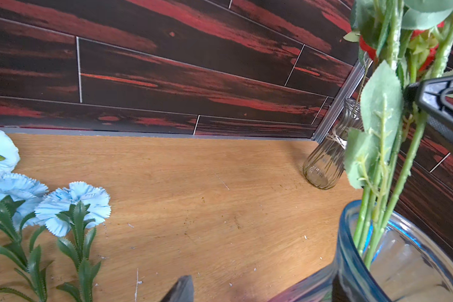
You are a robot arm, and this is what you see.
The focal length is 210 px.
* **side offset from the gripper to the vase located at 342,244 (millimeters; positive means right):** 52
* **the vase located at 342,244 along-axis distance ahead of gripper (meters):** 0.035
